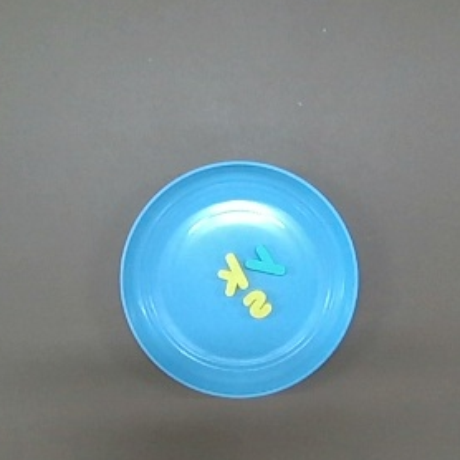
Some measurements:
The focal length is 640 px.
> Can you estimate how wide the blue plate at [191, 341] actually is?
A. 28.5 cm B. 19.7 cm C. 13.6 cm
B. 19.7 cm
